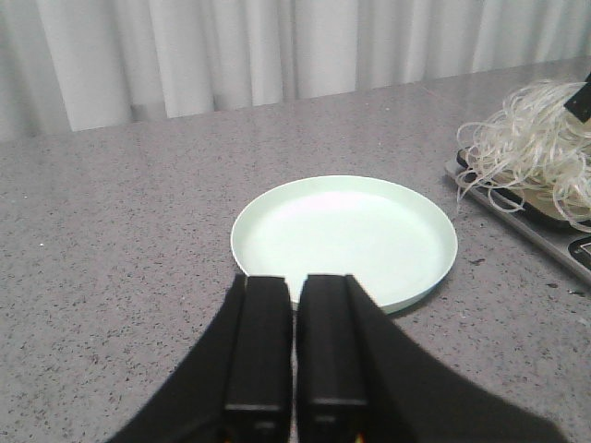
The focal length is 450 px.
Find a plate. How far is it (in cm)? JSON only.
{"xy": [367, 228], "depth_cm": 40.2}
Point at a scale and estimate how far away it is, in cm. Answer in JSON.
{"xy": [567, 245], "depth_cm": 34.6}
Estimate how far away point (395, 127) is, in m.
0.603
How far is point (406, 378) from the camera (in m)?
0.072
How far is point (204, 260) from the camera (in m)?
0.381
